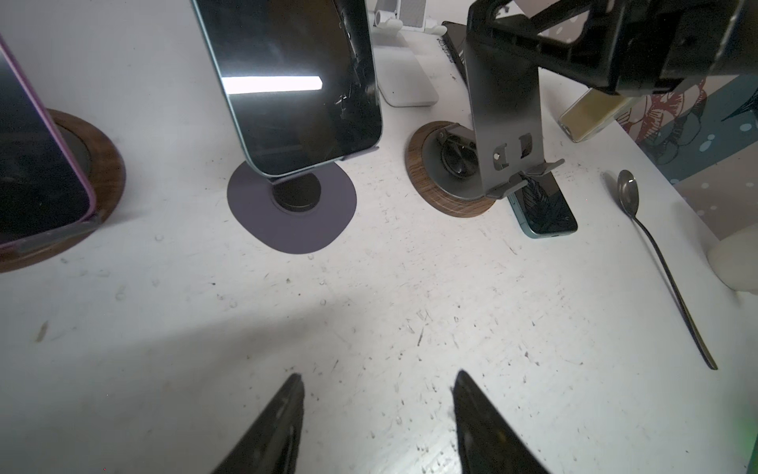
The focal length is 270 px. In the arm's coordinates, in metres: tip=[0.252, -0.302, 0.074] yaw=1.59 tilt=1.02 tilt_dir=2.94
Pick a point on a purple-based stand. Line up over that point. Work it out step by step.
Purple-based stand: at (254, 217)
Going straight down, the gripper lands at: (338, 386)
Offset right in the picture ~ -0.063 m
Offset up in the picture ~ 0.089 m
Picture right, in the arm's axes = (cos(yaw), sin(yaw)) = (cos(1.59), sin(1.59)) = (-0.019, 1.000)
Picture up, in the arm's axes = (-sin(yaw), cos(yaw)) = (-1.000, -0.019)
Move = offset right * picture right + offset up * picture up = -0.063 * (-0.019, 1.000) + 0.089 * (-1.000, -0.019) = (-0.088, -0.065) m
New position = tip + move = (0.252, -0.302) + (-0.088, -0.065) = (0.164, -0.367) m
Distance to move = sqrt((-0.088)**2 + (-0.065)**2) = 0.109 m
Lined up already (within 0.02 m)? 0.109 >= 0.02, so no
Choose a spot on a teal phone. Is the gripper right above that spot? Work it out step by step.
Teal phone: at (543, 211)
Going straight down, the gripper lands at: (338, 386)
Offset right in the picture ~ 0.193 m
Offset up in the picture ~ 0.143 m
Picture right, in the arm's axes = (cos(yaw), sin(yaw)) = (cos(1.59), sin(1.59)) = (-0.019, 1.000)
Picture up, in the arm's axes = (-sin(yaw), cos(yaw)) = (-1.000, -0.019)
Move = offset right * picture right + offset up * picture up = 0.193 * (-0.019, 1.000) + 0.143 * (-1.000, -0.019) = (-0.147, 0.190) m
New position = tip + move = (0.252, -0.302) + (-0.147, 0.190) = (0.105, -0.112) m
Distance to move = sqrt((-0.147)**2 + 0.190**2) = 0.240 m
Lined up (within 0.02 m)? 0.240 >= 0.02, so no
